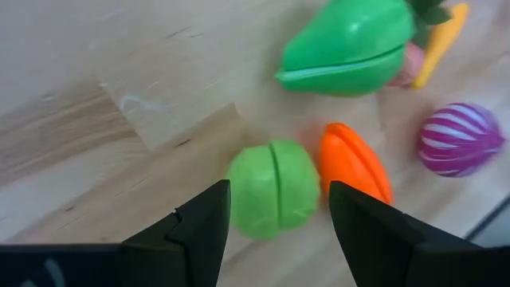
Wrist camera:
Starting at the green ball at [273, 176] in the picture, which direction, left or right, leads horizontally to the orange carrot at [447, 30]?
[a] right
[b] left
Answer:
a
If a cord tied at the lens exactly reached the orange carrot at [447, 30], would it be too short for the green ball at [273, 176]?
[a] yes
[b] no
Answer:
b
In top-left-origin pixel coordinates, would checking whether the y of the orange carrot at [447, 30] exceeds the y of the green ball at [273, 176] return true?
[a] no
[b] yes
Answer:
a
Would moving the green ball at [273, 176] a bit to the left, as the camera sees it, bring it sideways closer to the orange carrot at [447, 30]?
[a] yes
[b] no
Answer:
b
